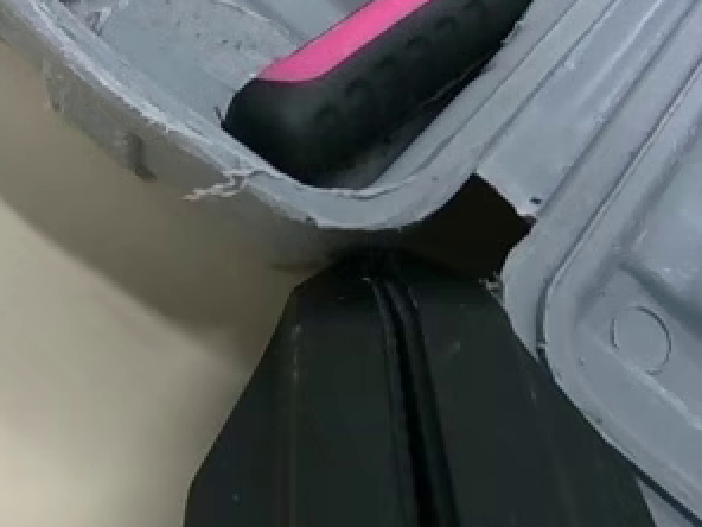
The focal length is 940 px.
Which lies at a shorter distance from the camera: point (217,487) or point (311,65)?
point (217,487)

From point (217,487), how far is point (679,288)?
approx. 6.0 centimeters

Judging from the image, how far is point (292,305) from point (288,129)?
approx. 1.9 centimeters

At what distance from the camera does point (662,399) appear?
approx. 9.4 centimeters

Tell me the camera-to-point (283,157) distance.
approx. 9.4 centimeters

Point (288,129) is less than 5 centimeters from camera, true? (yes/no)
no

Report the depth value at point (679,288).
approx. 10.6 centimeters

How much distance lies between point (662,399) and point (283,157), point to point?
approx. 4.5 centimeters

